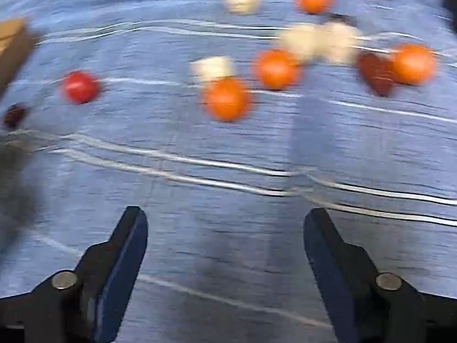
<question>What's the grasp width for the orange near (227, 99)?
A. 12 millimetres
B. 31 millimetres
C. 48 millimetres
D. 19 millimetres</question>
<answer>B</answer>
